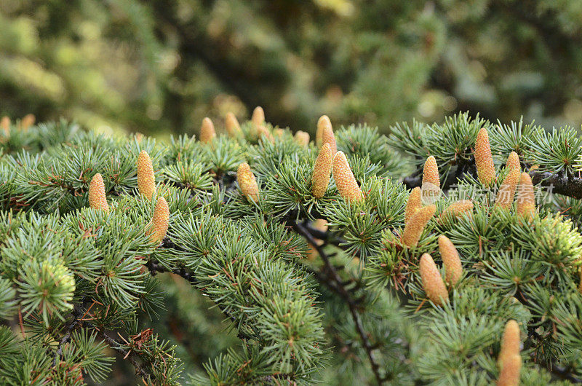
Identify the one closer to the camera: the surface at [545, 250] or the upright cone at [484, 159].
It looks like the surface at [545, 250] is nearer.

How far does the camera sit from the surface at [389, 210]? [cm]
I'd estimate 42.6 centimetres.

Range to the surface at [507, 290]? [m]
Approximately 0.381 metres.

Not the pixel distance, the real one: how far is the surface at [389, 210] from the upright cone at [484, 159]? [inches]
Looks like 3.5 inches.

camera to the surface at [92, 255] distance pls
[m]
Somewhere near 0.382 metres.

